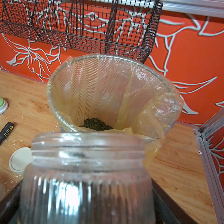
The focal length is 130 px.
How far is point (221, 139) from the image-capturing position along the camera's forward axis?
596 millimetres

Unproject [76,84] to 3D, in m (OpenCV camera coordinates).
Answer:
(-0.104, -0.075, 0.345)

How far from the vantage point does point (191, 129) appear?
0.640m

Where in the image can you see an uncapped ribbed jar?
(86, 184)

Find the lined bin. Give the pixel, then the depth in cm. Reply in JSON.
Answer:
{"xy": [51, 93], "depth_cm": 22.3}

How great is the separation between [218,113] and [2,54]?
109.5 centimetres

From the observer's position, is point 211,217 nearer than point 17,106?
Yes

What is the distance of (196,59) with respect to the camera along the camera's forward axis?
1.610ft

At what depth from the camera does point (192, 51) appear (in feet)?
1.559

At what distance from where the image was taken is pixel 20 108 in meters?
0.509

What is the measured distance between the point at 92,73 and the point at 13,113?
0.408m

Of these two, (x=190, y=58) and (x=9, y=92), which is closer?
(x=190, y=58)

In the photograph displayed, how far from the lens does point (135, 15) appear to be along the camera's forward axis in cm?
42.1

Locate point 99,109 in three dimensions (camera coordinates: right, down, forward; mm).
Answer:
(-52, -9, 478)

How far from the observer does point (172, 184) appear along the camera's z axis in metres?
0.460

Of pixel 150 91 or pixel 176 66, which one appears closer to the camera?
pixel 150 91

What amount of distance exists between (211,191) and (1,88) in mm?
982

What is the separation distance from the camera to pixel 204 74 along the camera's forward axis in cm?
52.3

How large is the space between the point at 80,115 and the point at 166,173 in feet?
1.160
